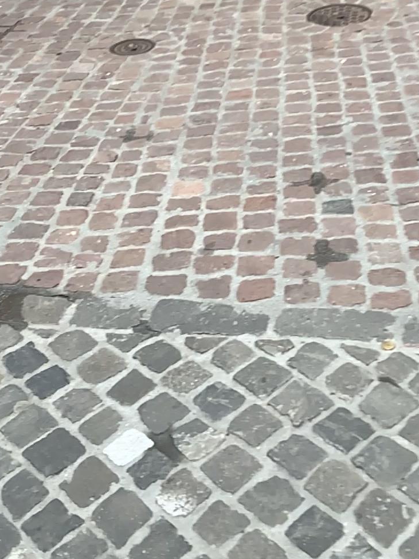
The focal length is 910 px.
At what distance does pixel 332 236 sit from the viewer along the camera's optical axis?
2.44 meters

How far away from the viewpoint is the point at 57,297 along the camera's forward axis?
2366 mm

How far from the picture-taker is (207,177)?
9.28 ft

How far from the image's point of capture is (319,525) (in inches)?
66.3

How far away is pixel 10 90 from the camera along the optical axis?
12.1 feet

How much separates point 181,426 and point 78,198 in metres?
1.09

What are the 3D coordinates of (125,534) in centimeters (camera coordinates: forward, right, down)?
(174, -15, 47)

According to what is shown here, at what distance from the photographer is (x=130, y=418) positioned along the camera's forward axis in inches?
77.6

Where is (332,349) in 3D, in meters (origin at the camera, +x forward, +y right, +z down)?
(2.05, 0.28, 0.16)

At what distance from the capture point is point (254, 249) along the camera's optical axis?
2.44 m

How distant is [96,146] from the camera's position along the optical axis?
3110mm

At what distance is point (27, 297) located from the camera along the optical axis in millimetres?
2384

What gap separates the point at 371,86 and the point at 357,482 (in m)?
1.92

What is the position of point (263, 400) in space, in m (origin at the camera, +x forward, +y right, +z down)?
(1.95, 0.12, 0.26)
